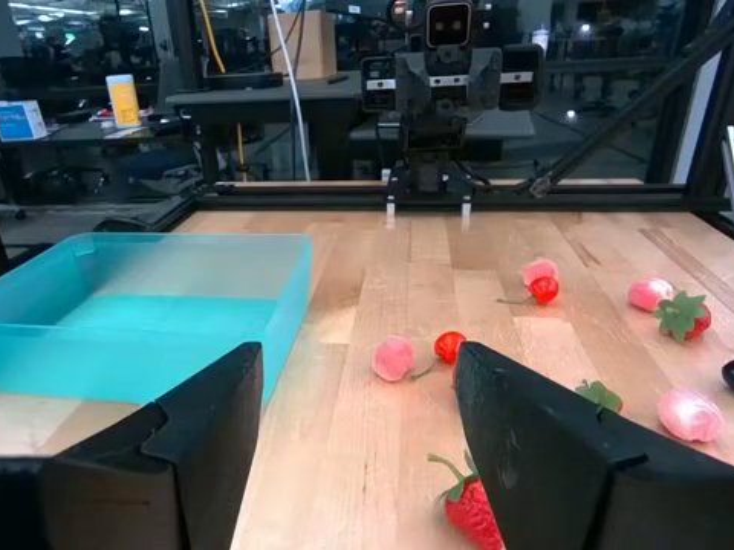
Query: In the camera's image, would moving the red strawberry located at (682,312) straight to the right head it toward the pale pink fruit located at (393,359)?
A: no
B: yes
Result: A
Query: Would pushing the red fruit located at (543,287) to the left, as seen from the camera, move it toward the red strawberry located at (682,312)?
A: yes
B: no
Result: B
Query: After a left-right flip of the image, is the red fruit located at (543,287) to the right or left of the pale pink fruit located at (393,359)?
A: right
B: left
Result: B
